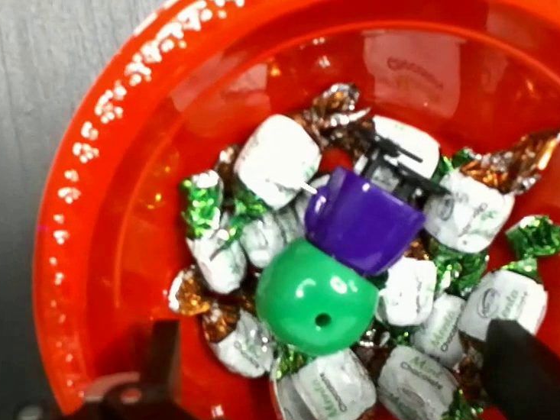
For the small purple cup, the width is 0.029 meters.
The distance from the red bowl @ (130, 253) to the small purple cup @ (366, 225) is 0.064 meters.
